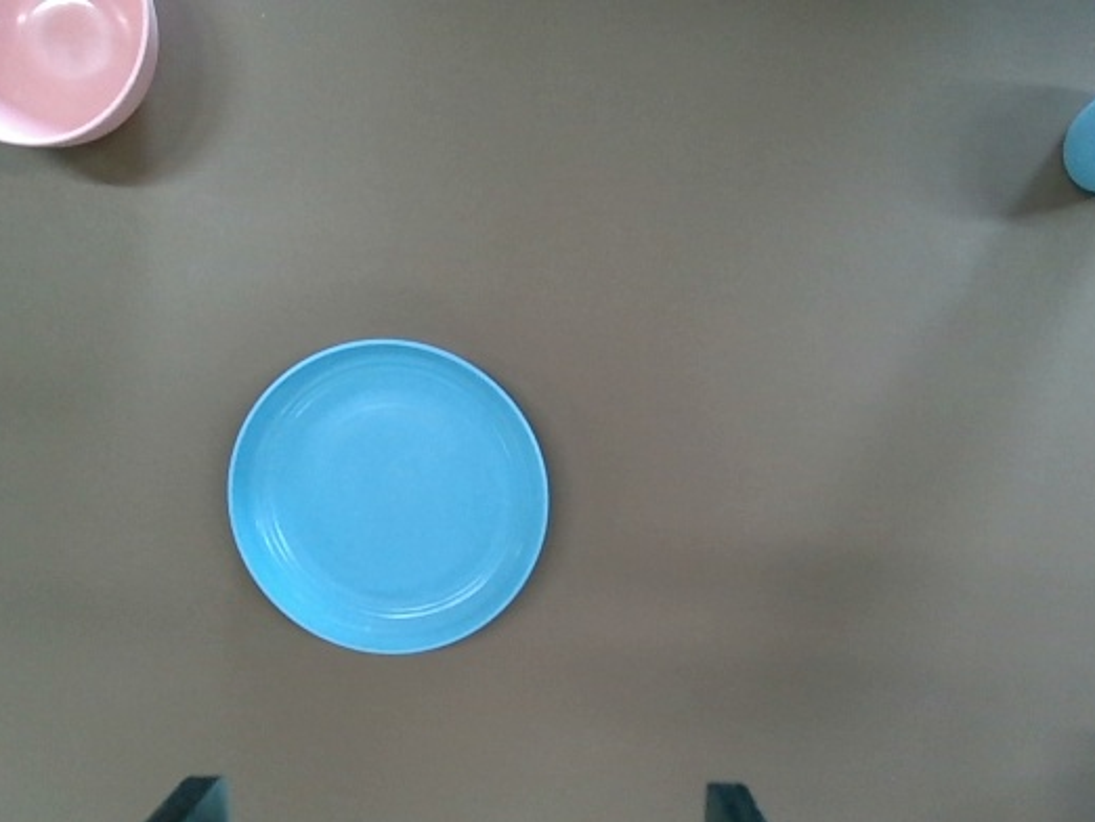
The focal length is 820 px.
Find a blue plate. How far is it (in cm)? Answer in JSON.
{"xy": [389, 495], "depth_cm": 52.7}
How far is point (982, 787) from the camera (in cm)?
57.4
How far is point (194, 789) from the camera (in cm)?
14.2
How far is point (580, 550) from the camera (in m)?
0.538
